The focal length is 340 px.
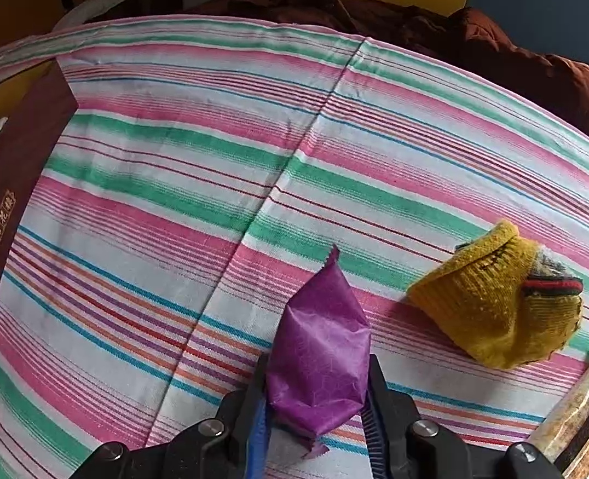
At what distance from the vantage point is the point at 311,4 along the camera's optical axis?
46.5cm

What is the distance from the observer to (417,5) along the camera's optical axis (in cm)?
60.1

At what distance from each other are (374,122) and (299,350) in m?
0.174

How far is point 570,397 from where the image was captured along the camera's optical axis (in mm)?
116

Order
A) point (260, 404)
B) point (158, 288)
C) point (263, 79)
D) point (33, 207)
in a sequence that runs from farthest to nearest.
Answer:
1. point (263, 79)
2. point (33, 207)
3. point (158, 288)
4. point (260, 404)

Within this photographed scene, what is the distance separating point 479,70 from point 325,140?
34.6 cm

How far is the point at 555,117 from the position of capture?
0.256m

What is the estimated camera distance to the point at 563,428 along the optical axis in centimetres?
10.1

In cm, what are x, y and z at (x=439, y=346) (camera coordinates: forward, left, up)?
(14.0, -6.7, -4.9)

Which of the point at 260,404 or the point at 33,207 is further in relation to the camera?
the point at 33,207

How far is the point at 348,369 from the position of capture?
0.094m

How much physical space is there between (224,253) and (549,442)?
182 millimetres

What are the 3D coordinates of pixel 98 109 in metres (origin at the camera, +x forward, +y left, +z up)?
(0.228, 0.160, 0.110)

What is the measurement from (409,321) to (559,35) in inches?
32.73

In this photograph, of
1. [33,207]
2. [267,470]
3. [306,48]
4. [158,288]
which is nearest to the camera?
[267,470]

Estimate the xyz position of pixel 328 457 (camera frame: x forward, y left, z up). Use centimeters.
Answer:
(11.4, -1.3, -8.7)

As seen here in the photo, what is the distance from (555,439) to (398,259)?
4.85 inches

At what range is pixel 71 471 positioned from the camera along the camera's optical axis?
100mm

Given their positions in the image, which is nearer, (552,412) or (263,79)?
(552,412)

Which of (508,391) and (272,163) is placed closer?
(508,391)

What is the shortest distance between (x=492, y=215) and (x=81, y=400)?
0.810ft

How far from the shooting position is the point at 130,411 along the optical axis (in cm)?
11.9

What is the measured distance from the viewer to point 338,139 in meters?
0.206
